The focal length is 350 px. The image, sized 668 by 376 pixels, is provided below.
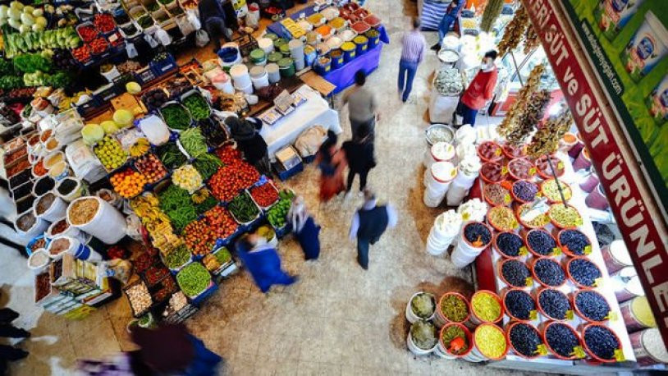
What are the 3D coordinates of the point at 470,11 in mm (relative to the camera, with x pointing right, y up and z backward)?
(3343, 4307, -8547)

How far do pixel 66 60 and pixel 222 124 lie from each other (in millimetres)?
4357

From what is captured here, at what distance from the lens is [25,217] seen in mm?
5543

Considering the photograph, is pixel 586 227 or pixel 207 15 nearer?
pixel 586 227

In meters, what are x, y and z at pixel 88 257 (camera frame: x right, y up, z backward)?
(-3.71, -1.05, -5.27)

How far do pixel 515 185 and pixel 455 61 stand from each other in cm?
339

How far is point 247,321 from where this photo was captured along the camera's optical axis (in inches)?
212

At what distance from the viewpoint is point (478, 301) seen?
186 inches

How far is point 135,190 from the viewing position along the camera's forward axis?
559 centimetres

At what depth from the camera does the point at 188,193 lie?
232 inches

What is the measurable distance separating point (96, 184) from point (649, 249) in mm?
7137

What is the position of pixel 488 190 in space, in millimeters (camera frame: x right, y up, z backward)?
(2454, -33, -5543)

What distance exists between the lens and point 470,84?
654cm

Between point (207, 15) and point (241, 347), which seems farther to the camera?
point (207, 15)

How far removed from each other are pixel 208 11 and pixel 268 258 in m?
6.08

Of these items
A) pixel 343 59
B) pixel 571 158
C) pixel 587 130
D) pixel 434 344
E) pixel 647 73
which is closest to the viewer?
pixel 647 73

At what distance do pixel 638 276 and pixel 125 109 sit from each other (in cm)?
707

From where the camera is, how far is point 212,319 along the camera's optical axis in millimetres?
5438

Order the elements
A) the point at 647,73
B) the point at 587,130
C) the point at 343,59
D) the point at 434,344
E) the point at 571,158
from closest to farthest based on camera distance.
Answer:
the point at 647,73 < the point at 587,130 < the point at 434,344 < the point at 571,158 < the point at 343,59

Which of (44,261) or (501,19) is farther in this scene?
(501,19)

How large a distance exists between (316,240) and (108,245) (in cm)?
352

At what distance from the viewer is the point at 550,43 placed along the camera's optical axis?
3305 millimetres

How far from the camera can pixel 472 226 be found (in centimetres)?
526
